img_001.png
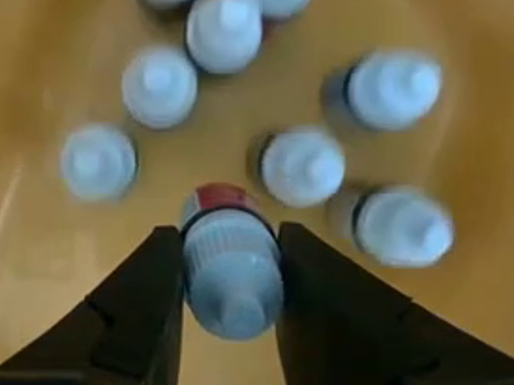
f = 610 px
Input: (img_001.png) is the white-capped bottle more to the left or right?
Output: left
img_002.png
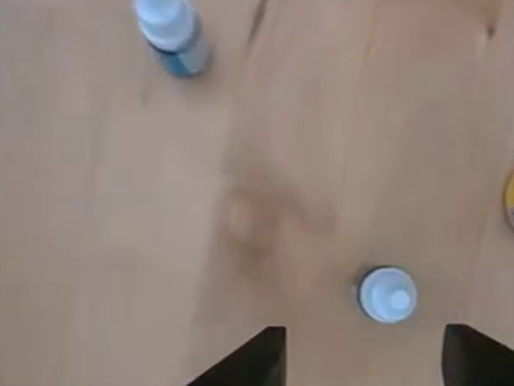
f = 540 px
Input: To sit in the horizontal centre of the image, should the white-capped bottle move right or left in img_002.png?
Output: left
